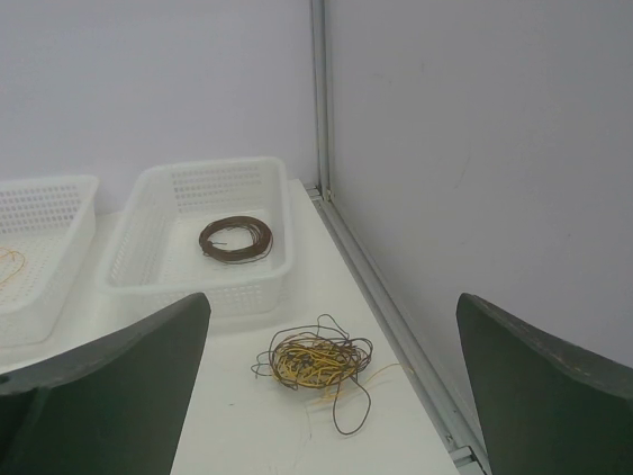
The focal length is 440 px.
1. The surface at (479, 251) and the surface at (629, 378): which of them is farther from the lens?
The surface at (479, 251)
2. The surface at (380, 386) and the surface at (200, 20): which of them is farther from the lens?
The surface at (200, 20)
3. The surface at (16, 146) and the surface at (62, 467): which of them is farther from the lens?
The surface at (16, 146)
4. How far does the surface at (179, 161) lie from the point of view of this shot? Say it as you would aloud.
Eighty-nine centimetres
5. Can you measure the surface at (629, 378) to the surface at (62, 467)? Say it as you would aloud.
Ten centimetres
